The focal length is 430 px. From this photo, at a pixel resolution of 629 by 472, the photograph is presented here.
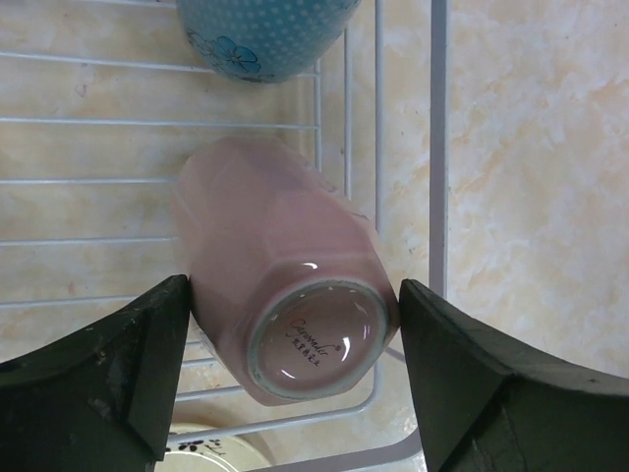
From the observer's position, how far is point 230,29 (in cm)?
17.2

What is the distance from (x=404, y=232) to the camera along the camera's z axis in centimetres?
29.6

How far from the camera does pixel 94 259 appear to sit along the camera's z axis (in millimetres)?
233

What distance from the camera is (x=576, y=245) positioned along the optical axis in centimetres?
34.9

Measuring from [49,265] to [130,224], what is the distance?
4.8 centimetres

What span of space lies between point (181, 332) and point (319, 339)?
0.043 m

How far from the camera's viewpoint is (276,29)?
162 mm

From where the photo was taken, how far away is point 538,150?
32.8 centimetres

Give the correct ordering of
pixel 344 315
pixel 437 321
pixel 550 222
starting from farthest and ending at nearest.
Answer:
pixel 550 222, pixel 344 315, pixel 437 321

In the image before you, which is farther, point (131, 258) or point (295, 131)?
point (295, 131)

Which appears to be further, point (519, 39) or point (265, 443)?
point (519, 39)

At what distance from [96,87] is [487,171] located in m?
0.263

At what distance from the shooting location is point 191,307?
139 millimetres

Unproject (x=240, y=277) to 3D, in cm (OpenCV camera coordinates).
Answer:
(-2.2, 1.2, 12.5)

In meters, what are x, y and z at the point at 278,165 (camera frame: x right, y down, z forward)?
(-0.014, -0.027, 0.162)

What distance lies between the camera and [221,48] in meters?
0.187

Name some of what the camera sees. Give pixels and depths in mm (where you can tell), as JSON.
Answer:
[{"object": "pink cup", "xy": [262, 236], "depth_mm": 131}, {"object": "blue dotted cup", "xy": [262, 33], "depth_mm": 166}, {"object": "dish rack", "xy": [437, 147]}]

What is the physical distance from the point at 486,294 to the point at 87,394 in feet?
0.995
